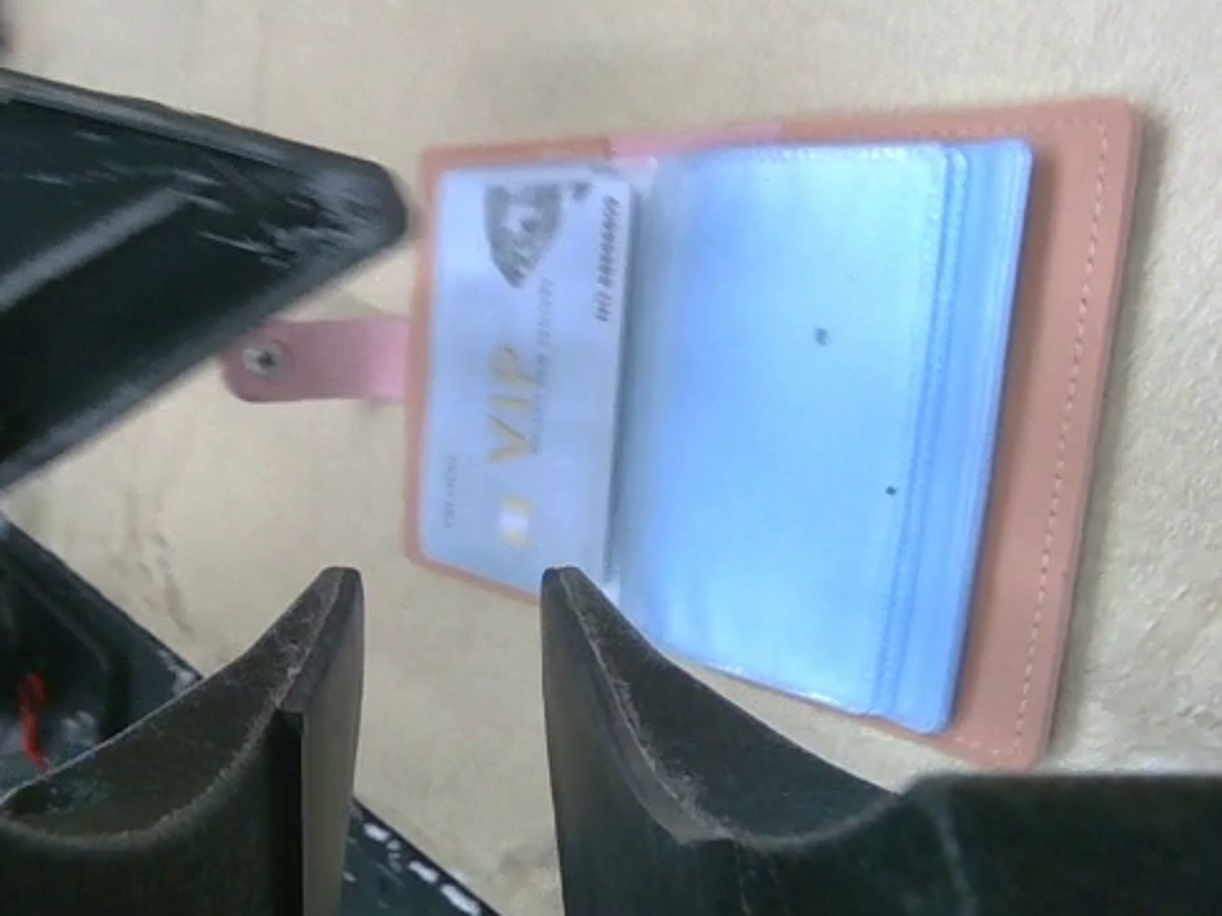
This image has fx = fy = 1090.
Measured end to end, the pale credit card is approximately 9.5 cm.
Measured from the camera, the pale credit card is 24.6 cm away.
